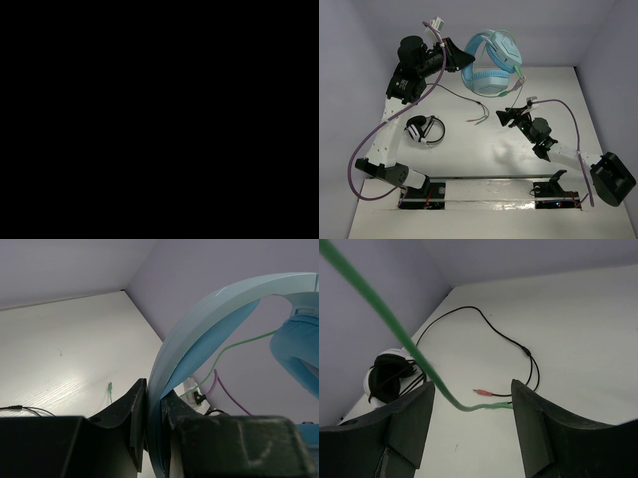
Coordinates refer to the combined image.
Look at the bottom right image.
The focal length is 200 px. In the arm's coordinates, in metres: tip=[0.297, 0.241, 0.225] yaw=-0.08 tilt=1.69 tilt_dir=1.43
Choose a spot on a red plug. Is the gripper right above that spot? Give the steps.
Red plug: at (482, 392)
Spot straight below the gripper: (542, 468)
Gap right in the image: about -0.082 m
Gap up in the image: about 0.153 m
Image right, in the arm's axes = (cos(yaw), sin(yaw)) = (cos(-0.08), sin(-0.08)) = (0.997, -0.080)
Image up, in the arm's axes = (-sin(yaw), cos(yaw)) = (0.080, 0.997)
Move = gap right * image right + gap up * image up = -0.082 * (0.997, -0.080) + 0.153 * (0.080, 0.997) = (-0.070, 0.159) m
New position = tip + move = (0.297, 0.241) + (-0.070, 0.159) = (0.227, 0.400) m
Distance to move = sqrt((-0.070)^2 + 0.159^2) = 0.174 m
Lined up (within 0.02 m)? 0.174 >= 0.02, so no
